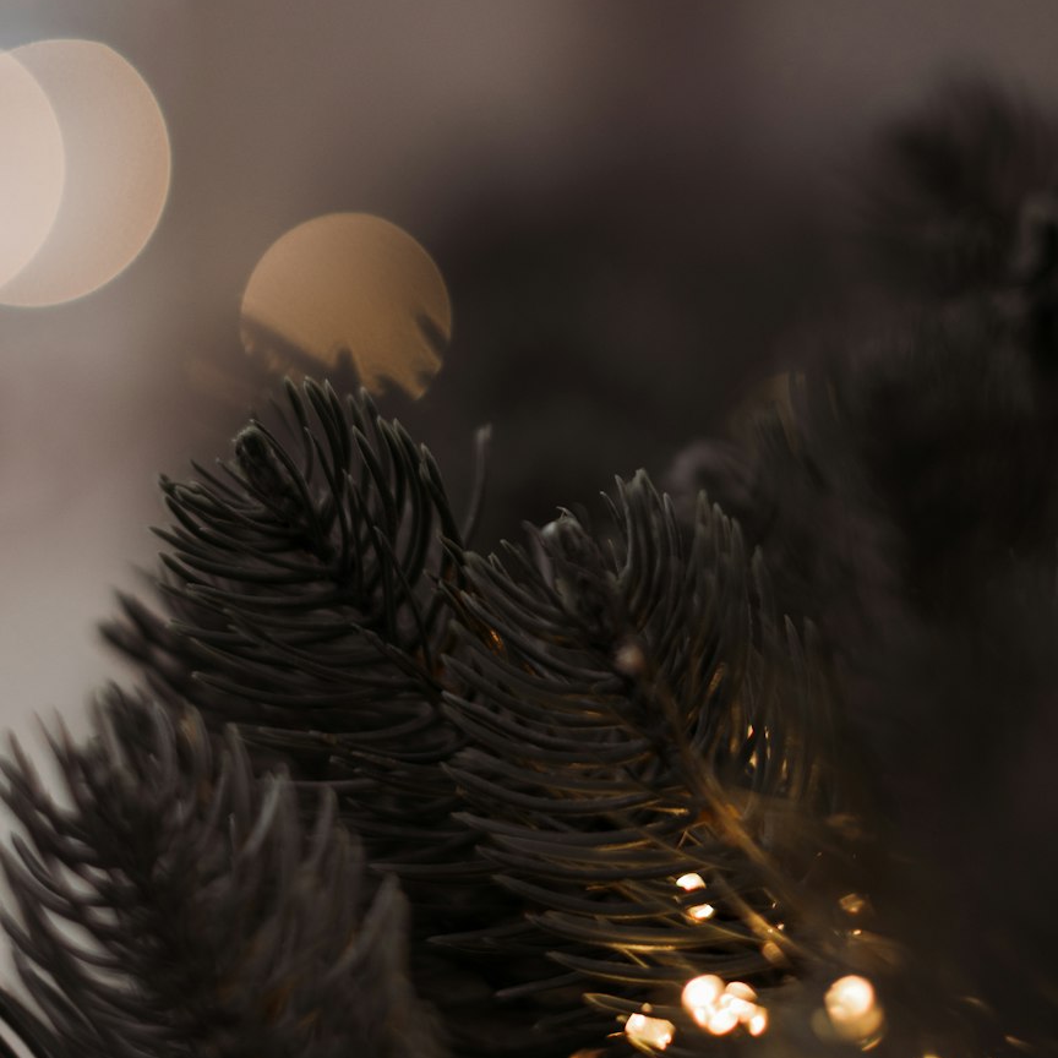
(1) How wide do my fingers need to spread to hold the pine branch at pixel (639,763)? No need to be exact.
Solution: ~54 millimeters
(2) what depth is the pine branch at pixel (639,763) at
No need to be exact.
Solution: ~284 millimeters
